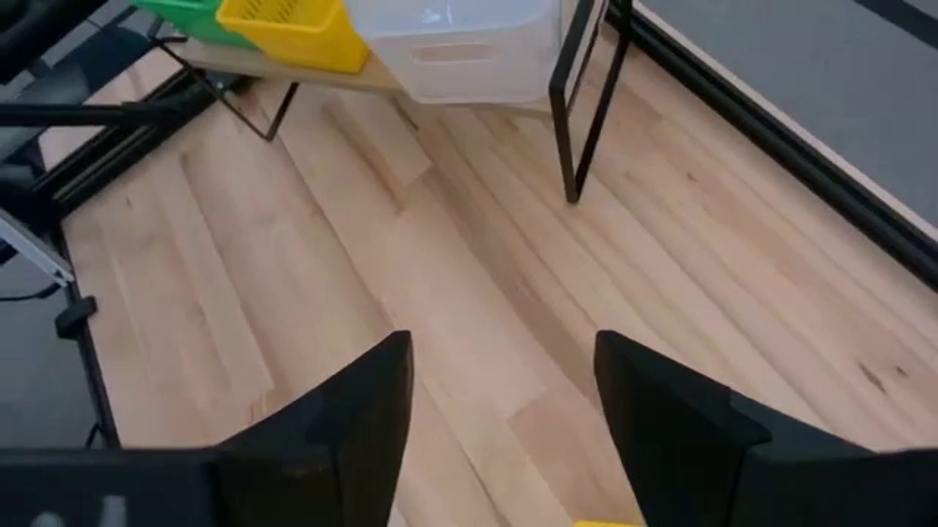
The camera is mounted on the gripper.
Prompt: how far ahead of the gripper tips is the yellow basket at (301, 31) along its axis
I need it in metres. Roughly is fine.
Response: 0.30 metres

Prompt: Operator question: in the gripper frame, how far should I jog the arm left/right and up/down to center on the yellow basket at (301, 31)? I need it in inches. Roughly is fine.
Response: 5 inches to the left, then 4 inches up

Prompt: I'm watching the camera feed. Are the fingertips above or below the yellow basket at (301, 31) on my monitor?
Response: below

